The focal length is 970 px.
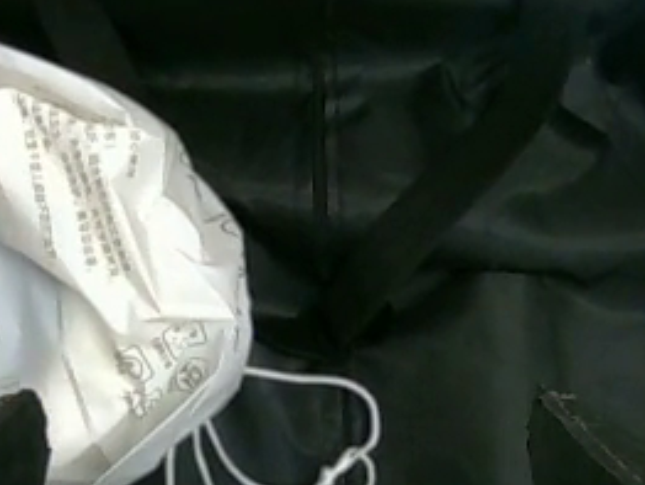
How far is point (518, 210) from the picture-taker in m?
0.370

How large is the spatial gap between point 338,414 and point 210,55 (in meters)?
0.148

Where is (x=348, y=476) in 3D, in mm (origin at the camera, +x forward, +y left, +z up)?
(377, -10, -92)

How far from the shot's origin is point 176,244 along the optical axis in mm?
267

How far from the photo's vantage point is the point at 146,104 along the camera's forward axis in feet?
1.227

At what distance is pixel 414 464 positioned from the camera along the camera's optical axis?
1.228ft

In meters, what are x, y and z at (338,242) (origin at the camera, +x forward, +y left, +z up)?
(0.366, -0.006, 0.000)

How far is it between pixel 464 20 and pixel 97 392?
0.186m

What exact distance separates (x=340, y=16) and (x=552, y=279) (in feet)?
0.428

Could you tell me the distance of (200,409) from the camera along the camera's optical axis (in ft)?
0.967

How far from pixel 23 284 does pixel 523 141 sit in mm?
185

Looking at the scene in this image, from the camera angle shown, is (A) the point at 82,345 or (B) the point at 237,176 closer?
(A) the point at 82,345

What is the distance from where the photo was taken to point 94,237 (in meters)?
0.263

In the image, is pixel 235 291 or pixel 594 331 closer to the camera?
pixel 235 291

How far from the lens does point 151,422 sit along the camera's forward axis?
0.275m

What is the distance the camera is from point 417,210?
359mm

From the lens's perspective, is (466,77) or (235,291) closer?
(235,291)

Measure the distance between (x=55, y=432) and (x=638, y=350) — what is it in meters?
0.229

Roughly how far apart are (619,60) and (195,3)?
16.4cm

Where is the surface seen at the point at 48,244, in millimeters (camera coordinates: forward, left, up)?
(262, 74, -1)

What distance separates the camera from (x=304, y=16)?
1.159 ft
